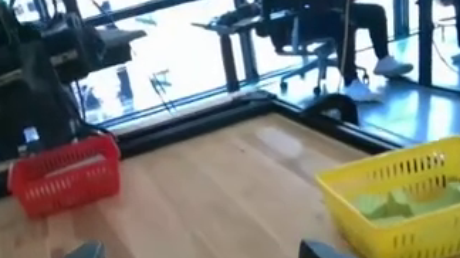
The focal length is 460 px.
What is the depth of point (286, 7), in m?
2.466
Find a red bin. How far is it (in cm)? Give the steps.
Pixel: (66, 180)
Edges: (10, 194), (119, 159)
Size in the image = √((119 − 10)² + (194 − 159)²) = 114 px
Physical size ≈ 15.0 cm
Distance = focal length × physical size ÷ size in the image = 460 × 15.0 ÷ 114 = 60.5 cm
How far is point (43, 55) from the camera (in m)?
0.546
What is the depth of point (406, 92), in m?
3.115
